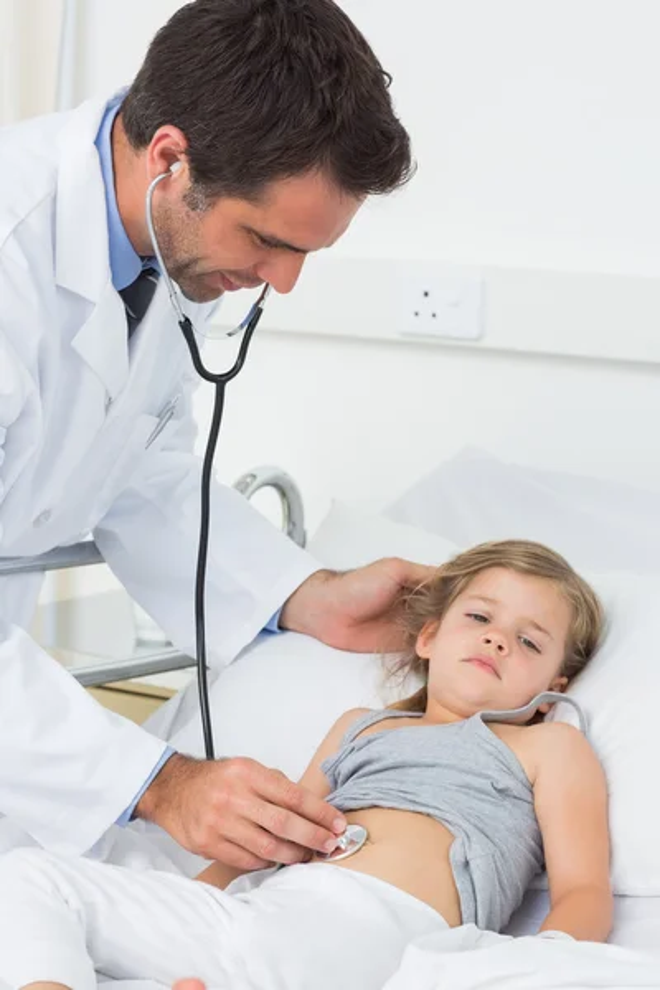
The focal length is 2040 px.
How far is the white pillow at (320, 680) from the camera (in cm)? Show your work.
Endpoints: (414, 523), (221, 756)
True span ≈ 26.0 cm
Span in pixels = √((414 - 221)² + (756 - 523)²) = 303 px
Depth = focal length × true span / span in pixels = 2040 × 26.0 / 303 = 175.0 cm
